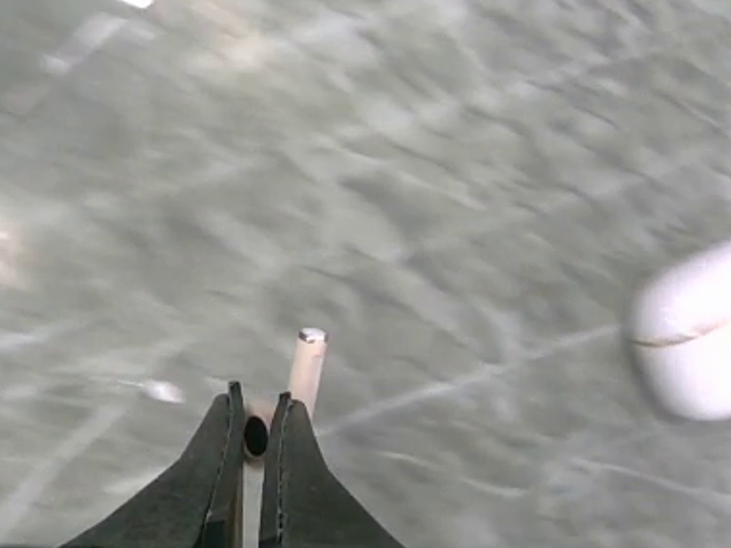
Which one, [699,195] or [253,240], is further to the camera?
[699,195]

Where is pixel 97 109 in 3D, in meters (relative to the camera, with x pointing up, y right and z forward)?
(0.044, -0.071, 0.199)

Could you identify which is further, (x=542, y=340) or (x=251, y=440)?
(x=542, y=340)

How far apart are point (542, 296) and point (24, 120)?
151mm

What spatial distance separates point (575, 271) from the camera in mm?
224

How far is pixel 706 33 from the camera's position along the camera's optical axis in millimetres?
225

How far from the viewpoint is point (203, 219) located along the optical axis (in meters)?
0.205

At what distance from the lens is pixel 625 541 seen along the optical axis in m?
0.232

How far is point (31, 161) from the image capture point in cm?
19.7

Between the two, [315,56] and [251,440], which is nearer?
[251,440]

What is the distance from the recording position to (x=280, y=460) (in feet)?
0.349

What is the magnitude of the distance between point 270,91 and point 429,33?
0.046 metres

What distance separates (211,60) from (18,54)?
0.166 ft

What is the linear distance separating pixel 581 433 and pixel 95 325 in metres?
0.144

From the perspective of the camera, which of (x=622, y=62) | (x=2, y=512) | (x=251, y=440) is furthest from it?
(x=622, y=62)

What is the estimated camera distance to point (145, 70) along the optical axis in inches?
7.88

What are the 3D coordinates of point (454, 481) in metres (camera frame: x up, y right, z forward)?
(-0.061, 0.026, 0.222)

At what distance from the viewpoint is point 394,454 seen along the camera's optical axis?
219 millimetres

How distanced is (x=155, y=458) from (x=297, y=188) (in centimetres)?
8.6

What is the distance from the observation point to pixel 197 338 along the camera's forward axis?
20.7 cm

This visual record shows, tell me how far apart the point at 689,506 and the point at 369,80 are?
0.520ft

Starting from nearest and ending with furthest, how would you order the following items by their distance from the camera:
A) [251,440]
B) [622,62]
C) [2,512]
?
[251,440] < [2,512] < [622,62]

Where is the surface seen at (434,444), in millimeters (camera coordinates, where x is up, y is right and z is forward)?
(-50, 20, 220)
